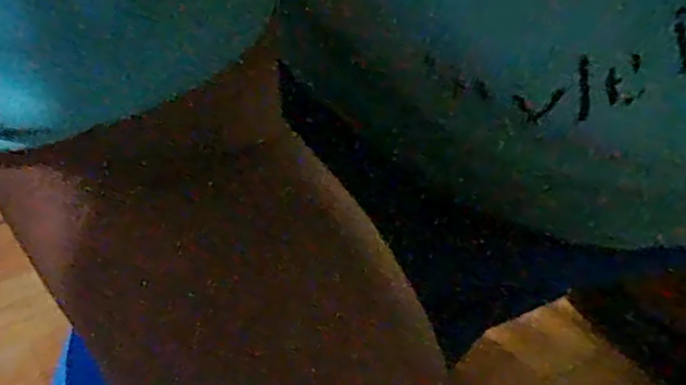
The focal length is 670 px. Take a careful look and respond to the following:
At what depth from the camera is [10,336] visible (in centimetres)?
60.6

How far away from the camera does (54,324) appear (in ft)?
2.03

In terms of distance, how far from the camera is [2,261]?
0.64 metres

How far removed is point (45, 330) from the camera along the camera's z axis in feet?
2.02

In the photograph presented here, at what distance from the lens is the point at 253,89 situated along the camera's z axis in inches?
8.24

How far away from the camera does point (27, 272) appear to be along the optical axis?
2.123ft

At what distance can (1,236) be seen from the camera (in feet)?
2.15
